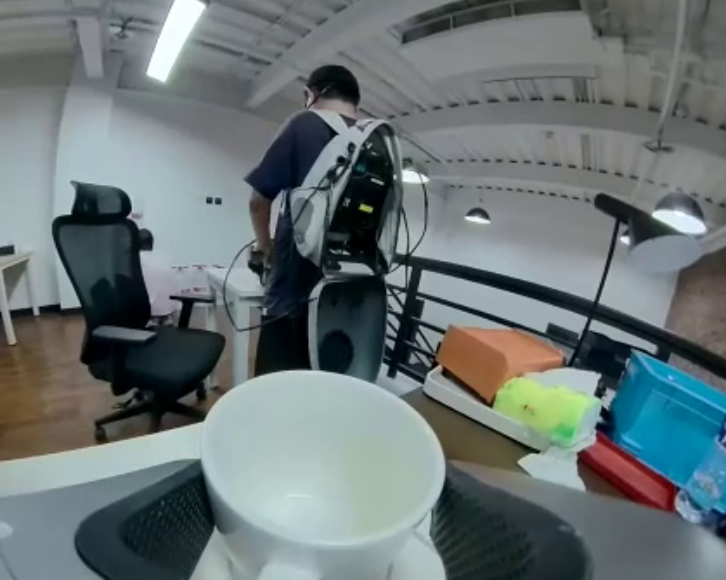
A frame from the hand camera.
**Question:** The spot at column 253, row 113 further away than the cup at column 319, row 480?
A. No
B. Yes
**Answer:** B

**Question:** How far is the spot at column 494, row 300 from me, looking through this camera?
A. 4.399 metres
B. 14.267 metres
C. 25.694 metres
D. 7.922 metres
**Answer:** A

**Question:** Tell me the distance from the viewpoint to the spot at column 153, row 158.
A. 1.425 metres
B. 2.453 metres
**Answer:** B

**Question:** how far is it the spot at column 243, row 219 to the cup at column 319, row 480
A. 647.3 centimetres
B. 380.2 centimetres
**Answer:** B

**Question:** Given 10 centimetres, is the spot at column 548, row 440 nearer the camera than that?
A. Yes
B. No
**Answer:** B

